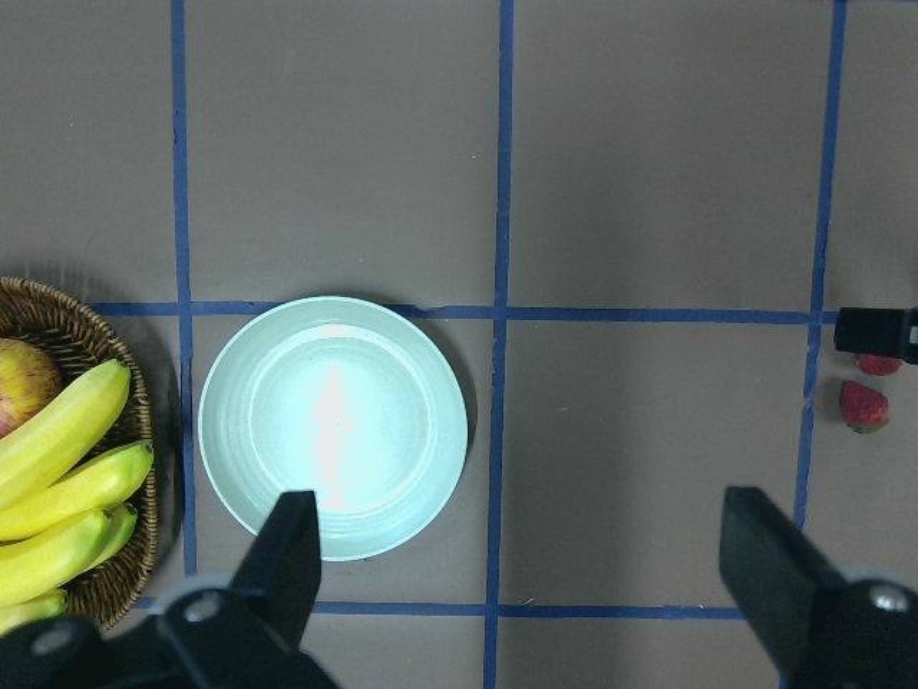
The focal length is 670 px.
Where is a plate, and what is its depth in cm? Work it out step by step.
Location: (330, 398)
Edges: (206, 379), (459, 472)
Apparent span = sqrt((459 - 206)^2 + (472 - 379)^2) = 270 px
Actual span ≈ 19.8 cm
Depth = focal length * actual span / apparent span = 670 * 19.8 / 270 = 49.1 cm
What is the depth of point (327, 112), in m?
0.494
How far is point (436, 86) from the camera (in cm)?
49.2
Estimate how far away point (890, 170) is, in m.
0.498
